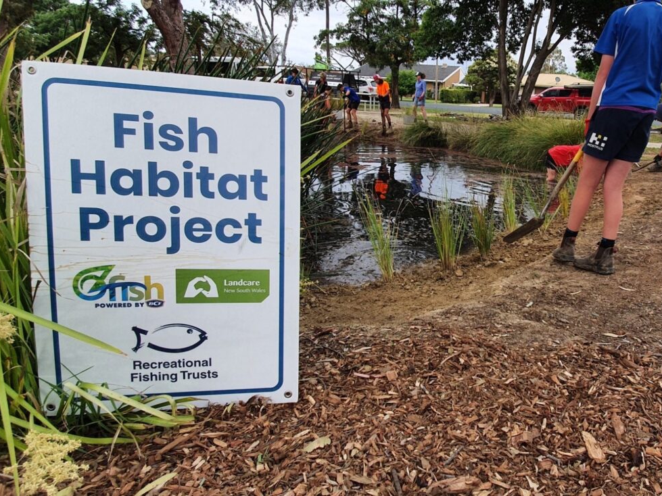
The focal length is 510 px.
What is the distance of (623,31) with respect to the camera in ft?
9.78

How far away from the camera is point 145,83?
151 centimetres

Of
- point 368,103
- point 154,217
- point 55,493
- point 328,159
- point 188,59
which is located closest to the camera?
point 55,493

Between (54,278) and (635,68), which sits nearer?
(54,278)

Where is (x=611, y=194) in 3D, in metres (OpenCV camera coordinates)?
(1.75, -0.33, 3.07)

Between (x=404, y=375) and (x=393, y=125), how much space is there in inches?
625

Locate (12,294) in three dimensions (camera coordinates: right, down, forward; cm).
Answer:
(-90, 13, 148)

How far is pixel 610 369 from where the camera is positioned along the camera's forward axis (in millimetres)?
1957

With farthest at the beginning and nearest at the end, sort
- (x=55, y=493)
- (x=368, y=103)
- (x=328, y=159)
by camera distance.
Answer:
(x=368, y=103) → (x=328, y=159) → (x=55, y=493)

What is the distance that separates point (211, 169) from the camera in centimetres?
159

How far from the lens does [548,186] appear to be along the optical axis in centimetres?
628

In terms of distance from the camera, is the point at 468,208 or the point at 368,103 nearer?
the point at 468,208

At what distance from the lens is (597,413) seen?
1.69 m

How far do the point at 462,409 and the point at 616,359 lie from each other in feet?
2.63

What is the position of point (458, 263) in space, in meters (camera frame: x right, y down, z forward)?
(1.05, 0.13, 4.09)

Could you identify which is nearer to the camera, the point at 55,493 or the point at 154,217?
the point at 55,493

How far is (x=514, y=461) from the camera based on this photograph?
1.48 metres

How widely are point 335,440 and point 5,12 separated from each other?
19.1m

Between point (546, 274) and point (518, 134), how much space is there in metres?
8.55

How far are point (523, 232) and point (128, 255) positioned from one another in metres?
3.54

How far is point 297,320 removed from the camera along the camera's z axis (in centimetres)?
172

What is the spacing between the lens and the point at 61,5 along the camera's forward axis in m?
32.9

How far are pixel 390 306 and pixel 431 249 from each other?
6.22ft
